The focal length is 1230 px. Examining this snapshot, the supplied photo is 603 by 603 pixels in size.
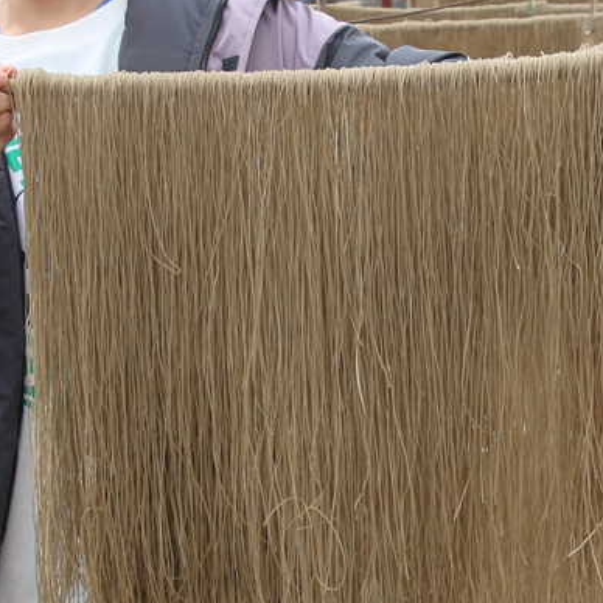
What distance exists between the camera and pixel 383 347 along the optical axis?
4.57 ft

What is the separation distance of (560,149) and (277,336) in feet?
1.24

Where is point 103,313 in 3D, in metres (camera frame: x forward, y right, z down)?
(1.39, -0.22, 0.01)

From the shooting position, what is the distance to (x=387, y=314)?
1387mm

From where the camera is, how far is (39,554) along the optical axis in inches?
54.3

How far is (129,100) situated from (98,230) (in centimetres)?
15

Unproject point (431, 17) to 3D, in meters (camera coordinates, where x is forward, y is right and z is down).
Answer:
(4.69, 0.50, -1.09)

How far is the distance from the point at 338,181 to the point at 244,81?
0.15 m

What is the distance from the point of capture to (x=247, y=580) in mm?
1429

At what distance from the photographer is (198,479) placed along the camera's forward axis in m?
1.42

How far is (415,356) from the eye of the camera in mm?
1387

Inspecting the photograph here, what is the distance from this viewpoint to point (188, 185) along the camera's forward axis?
1387mm

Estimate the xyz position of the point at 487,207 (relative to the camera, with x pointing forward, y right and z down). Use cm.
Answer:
(136, 21, -10)

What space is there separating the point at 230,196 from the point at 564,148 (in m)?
0.38

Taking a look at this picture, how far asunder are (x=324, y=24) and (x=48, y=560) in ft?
2.46

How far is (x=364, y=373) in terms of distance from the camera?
1.40 m

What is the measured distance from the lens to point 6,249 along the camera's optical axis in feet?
4.67

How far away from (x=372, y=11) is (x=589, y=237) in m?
3.59
